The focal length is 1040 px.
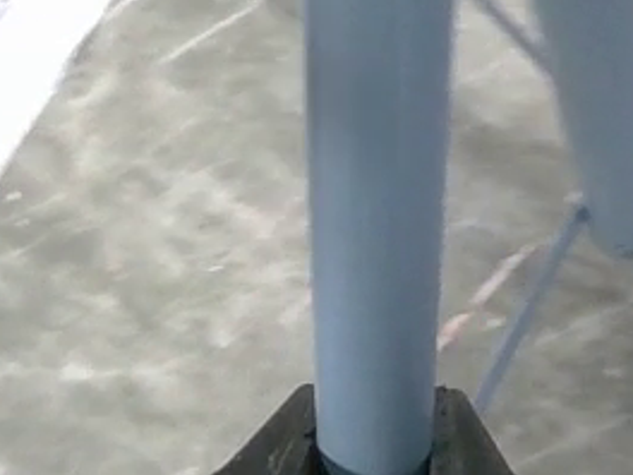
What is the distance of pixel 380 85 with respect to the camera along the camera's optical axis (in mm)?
91

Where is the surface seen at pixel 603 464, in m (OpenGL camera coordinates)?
(0.078, -0.062, -0.276)

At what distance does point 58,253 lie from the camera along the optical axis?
14.00 inches

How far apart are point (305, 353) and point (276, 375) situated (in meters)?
0.011

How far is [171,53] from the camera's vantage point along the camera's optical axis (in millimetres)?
367

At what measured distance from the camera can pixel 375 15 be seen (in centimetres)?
8.8

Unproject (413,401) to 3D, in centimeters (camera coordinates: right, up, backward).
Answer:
(1.0, -1.7, -10.9)

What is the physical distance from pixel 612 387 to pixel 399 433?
188 mm

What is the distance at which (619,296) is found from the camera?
11.37 inches

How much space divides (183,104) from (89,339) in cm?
8.4

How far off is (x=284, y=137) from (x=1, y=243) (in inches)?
4.13

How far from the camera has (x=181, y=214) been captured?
1.132ft

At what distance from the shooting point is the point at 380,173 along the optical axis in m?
0.095

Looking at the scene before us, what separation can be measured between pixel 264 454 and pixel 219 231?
228 millimetres

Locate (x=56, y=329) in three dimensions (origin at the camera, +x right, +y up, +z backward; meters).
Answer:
(-0.084, -0.030, -0.347)

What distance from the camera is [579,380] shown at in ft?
0.935

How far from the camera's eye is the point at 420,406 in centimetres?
11.0

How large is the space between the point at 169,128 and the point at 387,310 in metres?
0.265
